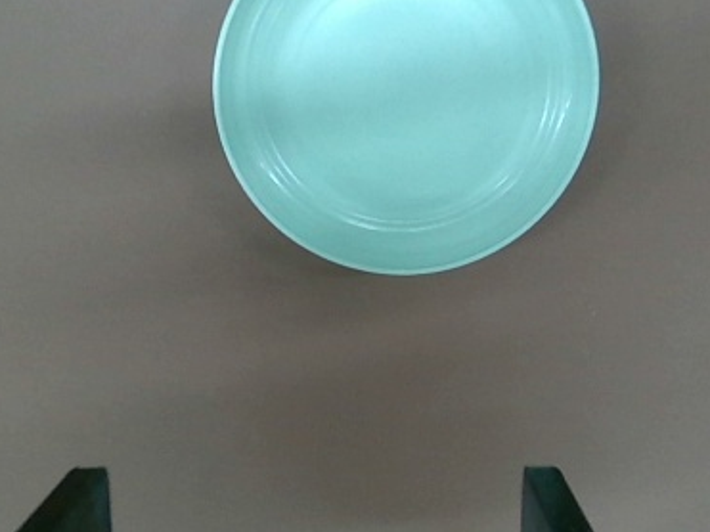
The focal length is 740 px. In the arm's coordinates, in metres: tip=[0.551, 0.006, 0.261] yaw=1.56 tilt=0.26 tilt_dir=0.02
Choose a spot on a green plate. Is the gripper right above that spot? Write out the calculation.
Green plate: pixel (406, 73)
Spot straight below the gripper: (339, 159)
Gap right in the image ≈ 0.038 m
Gap up in the image ≈ 0.045 m
Image right, in the arm's axes = (cos(yaw), sin(yaw)) = (cos(1.56), sin(1.56)) = (0.011, 1.000)
Image up, in the arm's axes = (-sin(yaw), cos(yaw)) = (-1.000, 0.011)
Move = gap right × image right + gap up × image up = 0.038 × (0.011, 1.000) + 0.045 × (-1.000, 0.011) = (-0.045, 0.038) m
Goal = tip + move = (0.551, 0.006) + (-0.045, 0.038) = (0.506, 0.044) m
Distance to move = √((-0.045)² + 0.038²) = 0.059 m
Lined up (within 0.02 m)? 0.059 ≥ 0.02, so no
